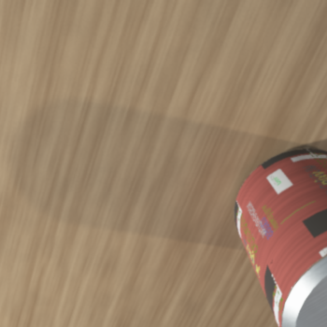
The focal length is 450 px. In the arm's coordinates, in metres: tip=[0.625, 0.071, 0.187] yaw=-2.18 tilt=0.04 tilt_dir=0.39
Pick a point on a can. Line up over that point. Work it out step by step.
Can: at (326, 255)
Spot straight below the gripper: (142, 152)
Error right in the picture ≈ 0.069 m
Error up in the picture ≈ -0.004 m
Picture right, in the arm's axes = (cos(yaw), sin(yaw)) = (cos(-2.18), sin(-2.18)) = (-0.572, -0.820)
Picture up, in the arm's axes = (-sin(yaw), cos(yaw)) = (0.820, -0.572)
Move = error right * picture right + error up * picture up = 0.069 * (-0.572, -0.820) + (-0.004) * (0.820, -0.572) = (-0.043, -0.054) m
Target = tip + move = (0.625, 0.071) + (-0.043, -0.054) = (0.582, 0.017) m
Length of the move = sqrt((-0.043)^2 + (-0.054)^2) = 0.069 m
Already lined up (within 0.02 m)? 0.069 >= 0.02, so no
